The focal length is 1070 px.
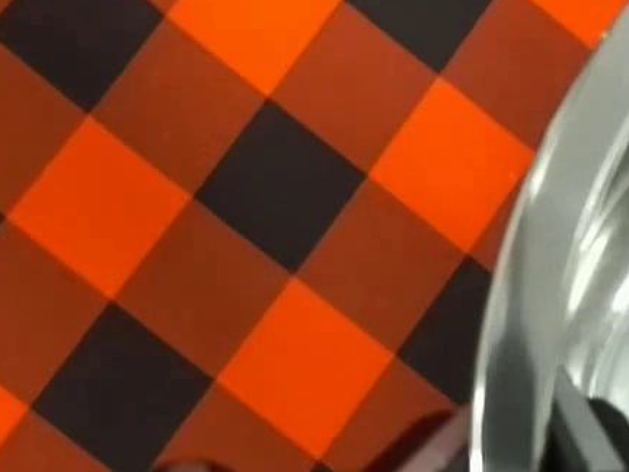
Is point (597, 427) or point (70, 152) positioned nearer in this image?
point (597, 427)

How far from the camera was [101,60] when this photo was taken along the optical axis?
0.33 m

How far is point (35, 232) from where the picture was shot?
0.32 metres

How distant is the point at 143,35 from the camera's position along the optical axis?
1.102 feet

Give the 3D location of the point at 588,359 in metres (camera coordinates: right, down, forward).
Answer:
(0.052, 0.023, 0.201)

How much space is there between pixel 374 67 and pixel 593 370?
165 millimetres

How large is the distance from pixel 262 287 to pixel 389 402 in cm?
5.3

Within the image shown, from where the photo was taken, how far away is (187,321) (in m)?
0.33

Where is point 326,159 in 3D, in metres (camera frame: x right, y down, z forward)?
(0.004, -0.024, 0.337)

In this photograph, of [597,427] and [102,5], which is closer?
[597,427]

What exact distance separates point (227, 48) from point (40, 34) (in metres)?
0.06

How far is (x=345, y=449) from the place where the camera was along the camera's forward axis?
324 millimetres

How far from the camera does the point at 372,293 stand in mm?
332

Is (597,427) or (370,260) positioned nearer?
(597,427)

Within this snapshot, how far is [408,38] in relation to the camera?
1.133ft

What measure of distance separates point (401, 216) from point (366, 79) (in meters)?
0.04

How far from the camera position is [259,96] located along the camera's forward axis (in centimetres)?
33.7

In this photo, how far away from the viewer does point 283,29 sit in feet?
1.12

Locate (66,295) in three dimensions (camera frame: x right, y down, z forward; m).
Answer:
(-0.075, 0.018, 0.322)

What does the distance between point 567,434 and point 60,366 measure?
0.21m
